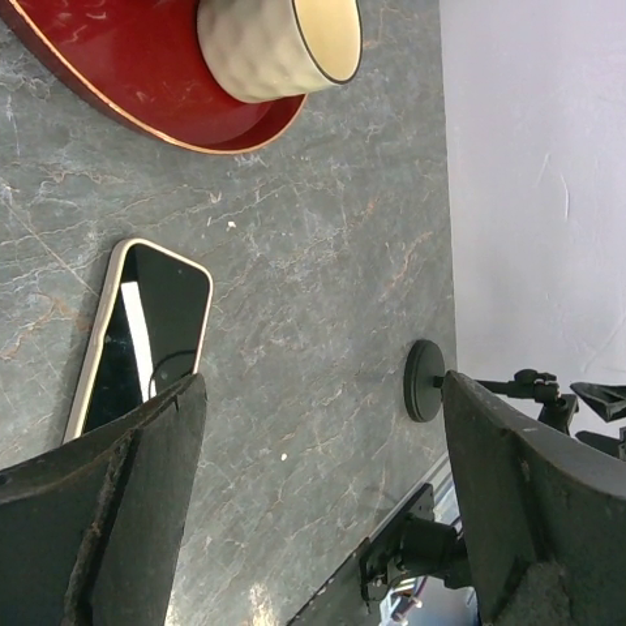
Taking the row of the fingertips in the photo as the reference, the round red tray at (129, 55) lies above it.
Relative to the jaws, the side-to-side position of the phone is 10.8 centimeters left.
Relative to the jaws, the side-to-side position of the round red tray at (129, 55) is 11.8 centimeters left.
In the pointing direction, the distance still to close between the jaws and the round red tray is 23.4 centimeters.
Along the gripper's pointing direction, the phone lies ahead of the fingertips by 11.3 centimeters.
